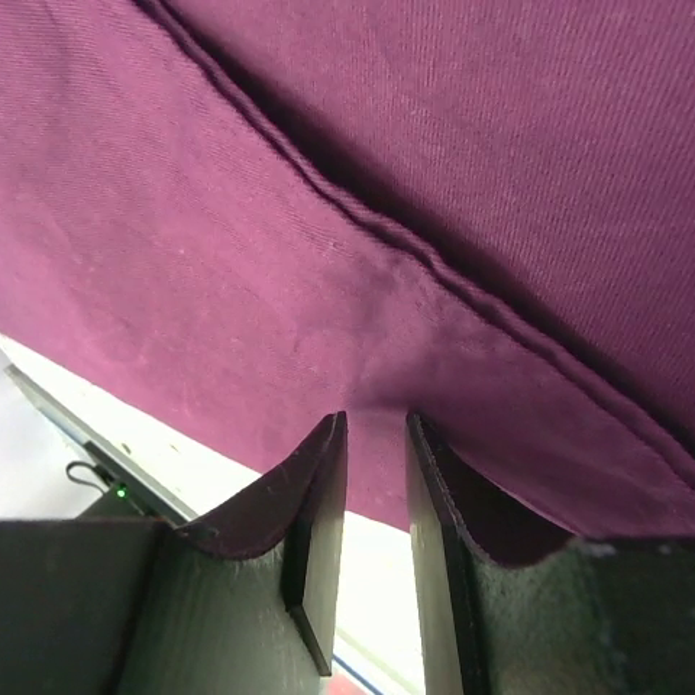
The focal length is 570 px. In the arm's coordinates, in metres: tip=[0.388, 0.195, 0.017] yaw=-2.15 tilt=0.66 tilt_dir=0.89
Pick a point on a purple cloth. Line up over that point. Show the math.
Purple cloth: at (532, 223)
Going straight down, the gripper lands at: (379, 421)
Error right in the image ≈ 0.029 m
Error up in the image ≈ 0.070 m
Image right, in the arm's axes = (cos(yaw), sin(yaw)) = (cos(-2.15), sin(-2.15)) = (-0.547, -0.837)
Image up, in the arm's axes = (-sin(yaw), cos(yaw)) = (0.837, -0.547)
Move = error right * image right + error up * image up = 0.029 * (-0.547, -0.837) + 0.070 * (0.837, -0.547) = (0.043, -0.063) m
Goal = tip + move = (0.388, 0.195) + (0.043, -0.063) = (0.431, 0.132) m
Length of the move = sqrt(0.043^2 + (-0.063)^2) = 0.076 m
Lined up to begin with (within 0.02 m)? 0.076 >= 0.02, so no
